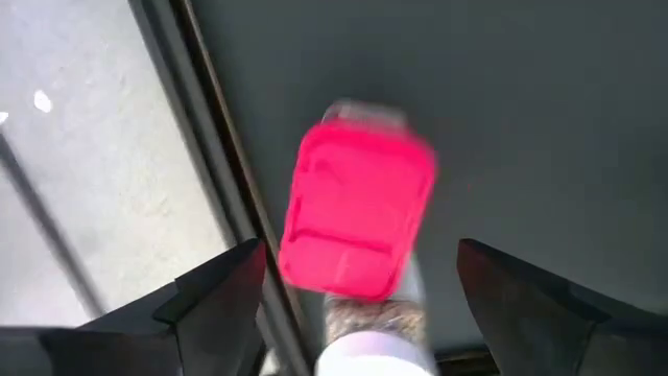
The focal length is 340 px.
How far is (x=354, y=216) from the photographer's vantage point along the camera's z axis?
120 millimetres

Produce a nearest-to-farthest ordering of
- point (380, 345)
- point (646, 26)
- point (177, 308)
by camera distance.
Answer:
1. point (177, 308)
2. point (380, 345)
3. point (646, 26)

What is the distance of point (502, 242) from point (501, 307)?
137 millimetres

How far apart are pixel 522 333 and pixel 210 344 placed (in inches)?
2.75

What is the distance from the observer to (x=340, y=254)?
0.12 meters

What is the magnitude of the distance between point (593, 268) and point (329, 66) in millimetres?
203

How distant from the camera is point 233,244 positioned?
0.20 meters

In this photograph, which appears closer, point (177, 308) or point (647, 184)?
point (177, 308)

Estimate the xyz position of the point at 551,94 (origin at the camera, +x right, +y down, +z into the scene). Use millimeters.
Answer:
(114, -51, 178)

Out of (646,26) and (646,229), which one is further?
(646,229)

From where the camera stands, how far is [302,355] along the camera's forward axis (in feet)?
0.74

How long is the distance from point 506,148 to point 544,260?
7.8cm

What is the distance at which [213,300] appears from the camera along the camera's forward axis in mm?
70

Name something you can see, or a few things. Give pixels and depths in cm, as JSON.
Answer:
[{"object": "pink pack", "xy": [356, 209], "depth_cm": 12.0}]

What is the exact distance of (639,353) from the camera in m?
0.05

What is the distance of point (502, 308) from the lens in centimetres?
8.5

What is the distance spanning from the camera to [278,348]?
22.1 cm

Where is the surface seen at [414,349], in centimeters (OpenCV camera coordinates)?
(2.7, 5.5, 11.7)
